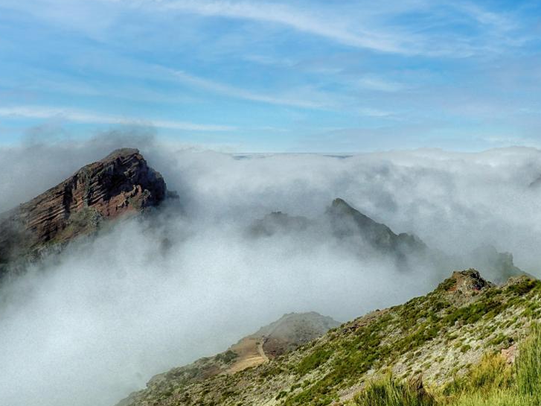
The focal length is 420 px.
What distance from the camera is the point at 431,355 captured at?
99.1 ft

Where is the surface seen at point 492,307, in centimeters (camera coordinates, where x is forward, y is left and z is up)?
(3292, -1881, -887)

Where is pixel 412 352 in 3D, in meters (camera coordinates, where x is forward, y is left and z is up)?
(34.39, -12.40, -13.07)

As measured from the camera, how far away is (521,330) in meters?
21.9

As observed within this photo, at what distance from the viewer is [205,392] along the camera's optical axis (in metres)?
74.2

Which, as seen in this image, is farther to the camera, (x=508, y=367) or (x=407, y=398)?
(x=508, y=367)

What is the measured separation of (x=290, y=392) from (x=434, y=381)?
28.4 metres

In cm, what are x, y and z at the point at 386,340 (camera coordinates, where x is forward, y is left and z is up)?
(4695, -1373, -1619)

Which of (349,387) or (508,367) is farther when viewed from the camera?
(349,387)

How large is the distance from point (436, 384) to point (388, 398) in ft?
44.7

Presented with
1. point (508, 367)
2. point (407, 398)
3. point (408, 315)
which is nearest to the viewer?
point (407, 398)

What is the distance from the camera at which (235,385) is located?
69.2 m

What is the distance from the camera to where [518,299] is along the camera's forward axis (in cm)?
2965

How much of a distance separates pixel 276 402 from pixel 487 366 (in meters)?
41.9

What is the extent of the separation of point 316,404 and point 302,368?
843 inches

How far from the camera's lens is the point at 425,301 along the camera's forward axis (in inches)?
2057

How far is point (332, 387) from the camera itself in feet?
129

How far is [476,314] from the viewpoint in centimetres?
3412

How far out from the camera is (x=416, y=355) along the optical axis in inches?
1295

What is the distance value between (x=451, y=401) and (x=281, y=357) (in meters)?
69.0

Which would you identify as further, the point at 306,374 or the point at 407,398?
the point at 306,374

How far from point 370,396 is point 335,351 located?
48622 mm

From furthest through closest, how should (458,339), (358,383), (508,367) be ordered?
(358,383) > (458,339) > (508,367)
